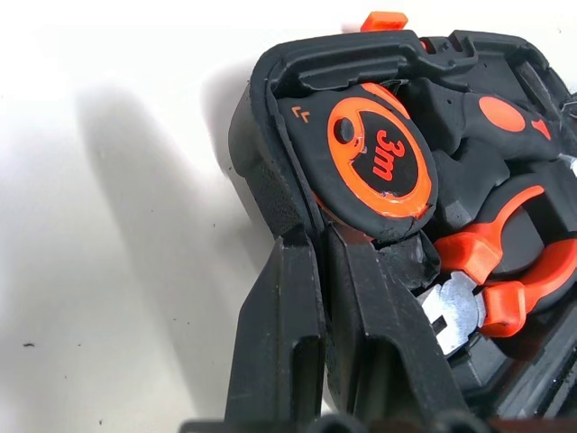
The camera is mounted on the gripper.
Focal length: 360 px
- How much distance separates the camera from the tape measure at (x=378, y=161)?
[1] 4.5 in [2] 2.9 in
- [1] 4.5 in
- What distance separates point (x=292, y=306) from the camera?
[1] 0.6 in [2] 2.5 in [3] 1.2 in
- [2] 2.5 in
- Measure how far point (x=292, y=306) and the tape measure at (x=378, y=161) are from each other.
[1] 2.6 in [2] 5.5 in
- [1] 2.6 in
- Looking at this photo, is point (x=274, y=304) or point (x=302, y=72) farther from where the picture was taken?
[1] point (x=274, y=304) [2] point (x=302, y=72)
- [2] point (x=302, y=72)
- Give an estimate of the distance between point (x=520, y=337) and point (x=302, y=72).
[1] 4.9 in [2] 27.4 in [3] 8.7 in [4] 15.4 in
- [1] 4.9 in
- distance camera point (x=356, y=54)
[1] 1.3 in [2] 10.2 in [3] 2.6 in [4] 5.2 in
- [4] 5.2 in
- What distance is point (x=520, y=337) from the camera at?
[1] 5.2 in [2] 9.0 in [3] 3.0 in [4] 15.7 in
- [1] 5.2 in
